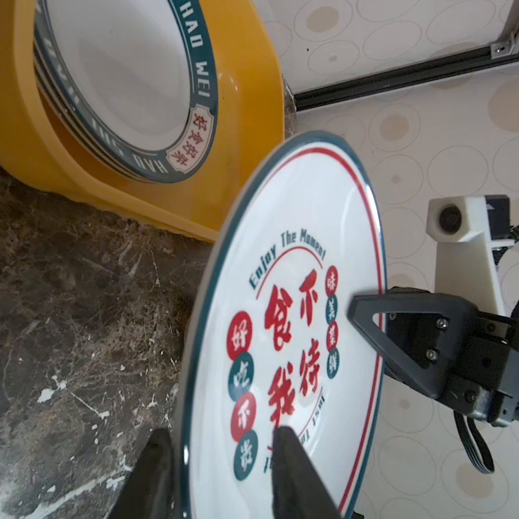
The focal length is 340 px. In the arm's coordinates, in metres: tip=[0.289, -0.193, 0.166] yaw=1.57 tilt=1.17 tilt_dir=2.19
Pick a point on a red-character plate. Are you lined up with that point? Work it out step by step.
Red-character plate: pixel (281, 365)
Spot straight below the gripper: (199, 443)
Offset right in the image: about 0.069 m
Offset up in the image: about 0.008 m
Image right, in the arm's axes = (cos(yaw), sin(yaw)) = (cos(1.57), sin(1.57)) = (0.001, 1.000)
Image up, in the arm's axes = (-sin(yaw), cos(yaw)) = (-1.000, 0.001)
Move = offset right * image right + offset up * image up = 0.069 * (0.001, 1.000) + 0.008 * (-1.000, 0.001) = (-0.008, 0.069) m
New position = tip + move = (0.289, -0.193) + (-0.008, 0.069) = (0.281, -0.124) m
Length of the move = sqrt((-0.008)^2 + 0.069^2) = 0.069 m
Lined up (within 0.02 m)? 0.069 >= 0.02, so no
